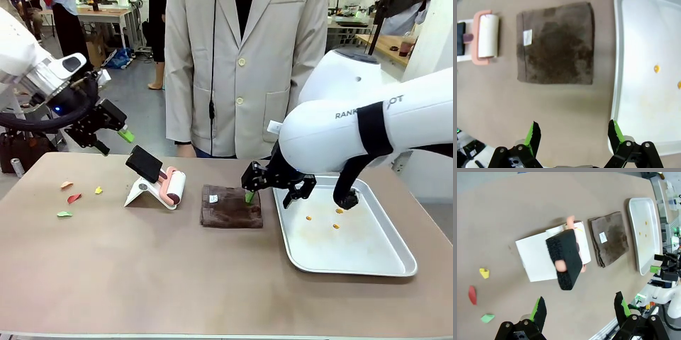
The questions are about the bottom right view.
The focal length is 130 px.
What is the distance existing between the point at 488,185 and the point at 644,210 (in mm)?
670

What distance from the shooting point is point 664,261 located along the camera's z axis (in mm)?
368

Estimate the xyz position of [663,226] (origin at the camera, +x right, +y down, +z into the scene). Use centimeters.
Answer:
(178.0, -60.2, 187.9)

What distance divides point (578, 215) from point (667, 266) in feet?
1.065

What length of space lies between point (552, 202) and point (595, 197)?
15.6 centimetres

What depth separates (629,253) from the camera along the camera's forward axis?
499 mm

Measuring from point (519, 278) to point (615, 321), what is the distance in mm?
742

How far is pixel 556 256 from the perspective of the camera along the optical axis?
171 millimetres

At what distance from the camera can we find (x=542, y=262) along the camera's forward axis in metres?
0.265

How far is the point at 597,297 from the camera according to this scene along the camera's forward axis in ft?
1.393

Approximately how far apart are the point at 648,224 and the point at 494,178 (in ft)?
2.300

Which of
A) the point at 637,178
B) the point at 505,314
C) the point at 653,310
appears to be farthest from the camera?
the point at 653,310

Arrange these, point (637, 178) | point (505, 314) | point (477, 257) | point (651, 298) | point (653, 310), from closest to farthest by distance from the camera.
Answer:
point (477, 257) < point (505, 314) < point (637, 178) < point (651, 298) < point (653, 310)

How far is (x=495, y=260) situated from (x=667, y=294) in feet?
3.064

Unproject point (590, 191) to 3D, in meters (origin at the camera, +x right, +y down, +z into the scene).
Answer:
(0.069, -0.213, 0.363)

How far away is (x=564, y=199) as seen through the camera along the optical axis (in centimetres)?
32.0

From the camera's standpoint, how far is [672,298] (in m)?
0.602

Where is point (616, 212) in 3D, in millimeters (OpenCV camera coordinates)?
(174, -166, 420)

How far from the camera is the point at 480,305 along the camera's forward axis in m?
0.235

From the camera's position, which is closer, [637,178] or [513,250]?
[513,250]

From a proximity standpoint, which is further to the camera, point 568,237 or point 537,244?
point 537,244

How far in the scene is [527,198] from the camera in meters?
0.270

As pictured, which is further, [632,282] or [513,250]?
[632,282]
